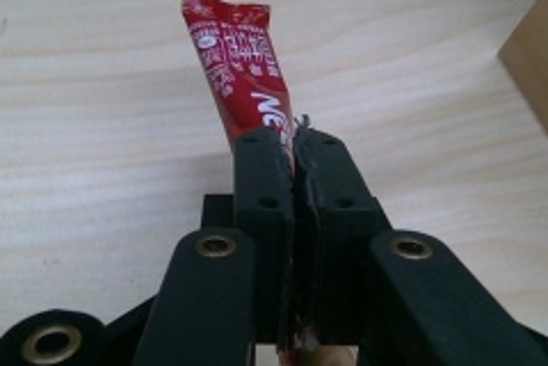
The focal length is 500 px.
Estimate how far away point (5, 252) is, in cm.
14.8
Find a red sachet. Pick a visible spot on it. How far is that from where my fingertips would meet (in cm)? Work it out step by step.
Where the fingertips would meet: pixel (286, 179), depth ≈ 11.4 cm
Red sachet: pixel (245, 76), depth ≈ 11.5 cm
Ahead = object depth − fingertip depth = 11.5 − 11.4 = 0.1 cm
Right of the fingertips ≈ -0.9 cm
Down from the fingertips ≈ -2.4 cm
Total distance = √(ahead² + right² + down²) = √(0.1² + (-0.9)² + (-2.4)²) = 2.6 cm
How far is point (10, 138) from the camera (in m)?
0.17
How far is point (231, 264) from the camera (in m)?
0.07
